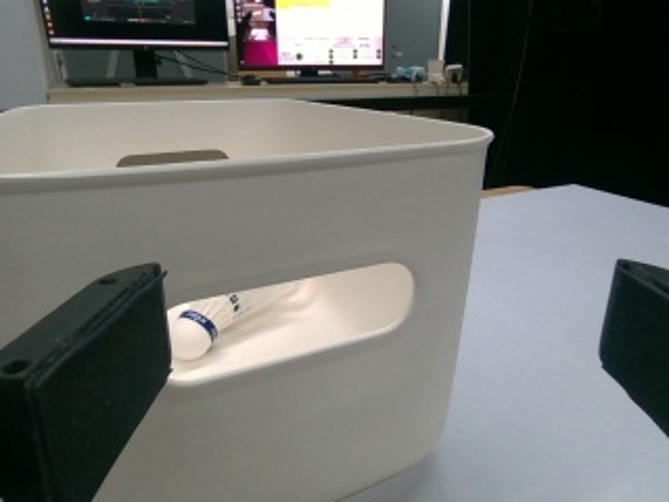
**Question:** What is the depth value of the surface at (435, 321)? Give it in centimeters.
**Answer:** roughly 17.2 cm

**Question:** What is the depth value of the surface at (216, 360)? Give it in centimeters.
**Answer:** roughly 27.3 cm

**Question:** What is the depth value of the surface at (5, 450)? Give it in centimeters.
**Answer:** roughly 5.3 cm

**Question:** What is the depth value of the surface at (277, 287)? Give it in centimeters.
**Answer:** roughly 36.3 cm

**Question:** What is the depth value of the surface at (44, 252)? Give it in centimeters.
**Answer:** roughly 10.5 cm

